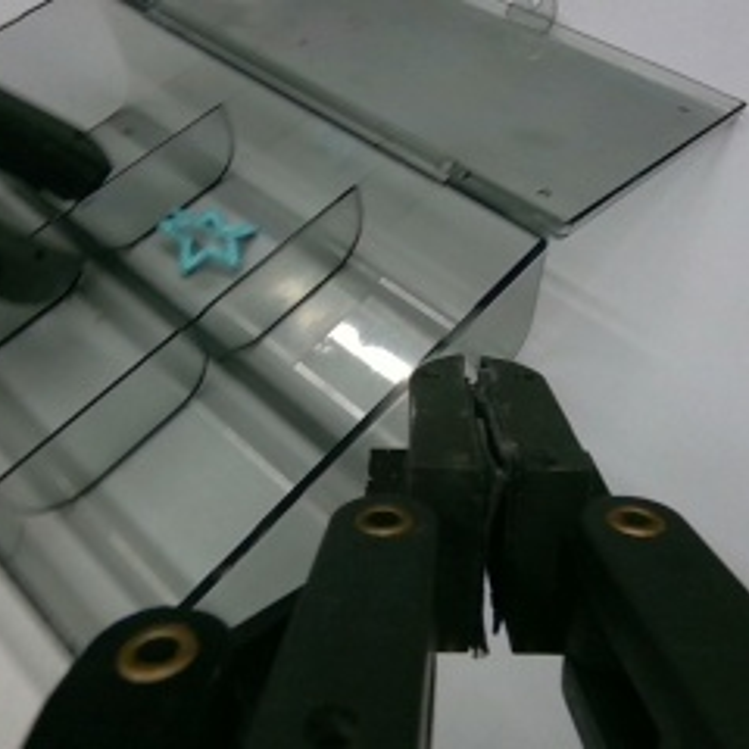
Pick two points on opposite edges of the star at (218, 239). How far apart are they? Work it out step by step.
True size ≈ 2.4 cm
Opposite edges: (177, 244), (255, 235)
Size in the image = √((255 - 177)² + (244 - 235)²) = 79 px
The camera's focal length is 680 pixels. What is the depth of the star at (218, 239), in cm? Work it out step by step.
Distance from the camera = focal length × true size / size in the image = 680 × 2.4 / 79 = 20.7 cm
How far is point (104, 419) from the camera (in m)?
0.17
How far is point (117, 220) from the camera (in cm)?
21.0
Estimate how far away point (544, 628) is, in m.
0.08
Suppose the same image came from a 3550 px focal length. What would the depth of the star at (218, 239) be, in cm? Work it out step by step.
Distance from the camera = focal length × true size / size in the image = 3550 × 2.4 / 79 = 107.8 cm
